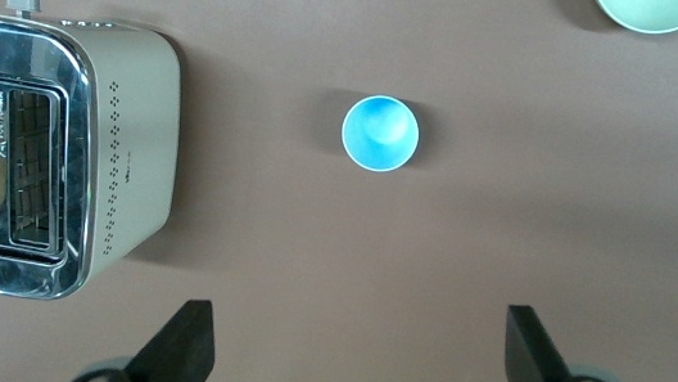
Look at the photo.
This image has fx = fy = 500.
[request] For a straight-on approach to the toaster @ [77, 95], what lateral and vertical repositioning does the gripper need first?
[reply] Slide 25.0cm to the left and 8.0cm up.
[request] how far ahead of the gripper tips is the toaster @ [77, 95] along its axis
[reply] 25.1cm.
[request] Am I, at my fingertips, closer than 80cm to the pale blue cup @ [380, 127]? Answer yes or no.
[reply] yes
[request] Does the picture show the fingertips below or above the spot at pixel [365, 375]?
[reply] In the picture, the fingertips are above the spot at pixel [365, 375].
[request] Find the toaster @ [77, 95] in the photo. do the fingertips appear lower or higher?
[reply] The fingertips are lower in the photo.
